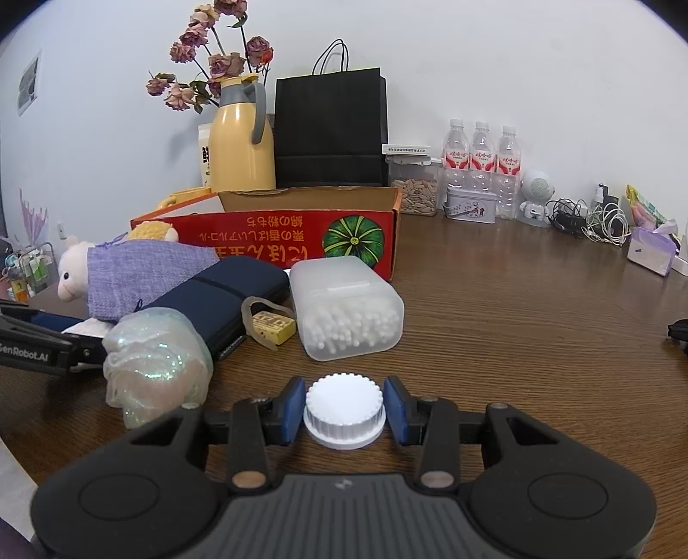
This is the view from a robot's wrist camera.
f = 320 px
Estimate the real-world distance between point (588, 243) and point (360, 218).

56.2 centimetres

Depth estimate for point (588, 243), please.

52.3 centimetres

Who's closer to the camera, point (102, 477) or point (459, 178)?

Point (102, 477)

Where along the depth axis is point (360, 218), counting from the camera?

28.3 centimetres

